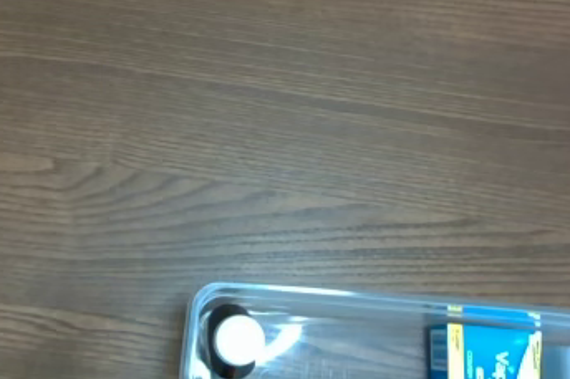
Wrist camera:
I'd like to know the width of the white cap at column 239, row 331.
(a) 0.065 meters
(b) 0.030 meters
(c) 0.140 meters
(b)
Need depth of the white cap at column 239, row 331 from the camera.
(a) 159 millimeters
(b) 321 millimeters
(b)
